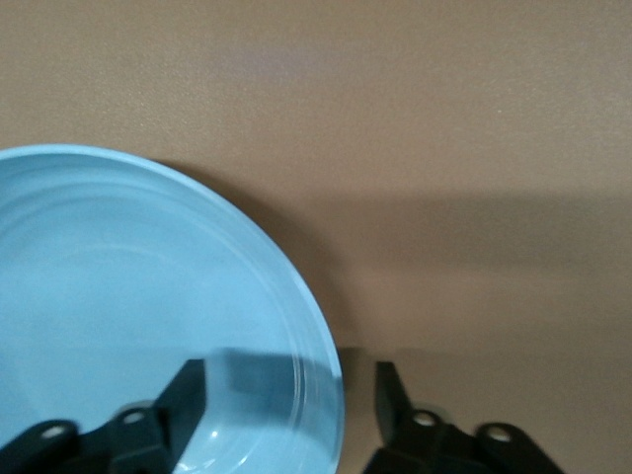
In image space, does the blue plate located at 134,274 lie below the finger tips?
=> No.
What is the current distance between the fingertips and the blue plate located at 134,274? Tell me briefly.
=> The distance from the fingertips to the blue plate located at 134,274 is 3.2 in.
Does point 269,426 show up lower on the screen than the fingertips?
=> Yes.
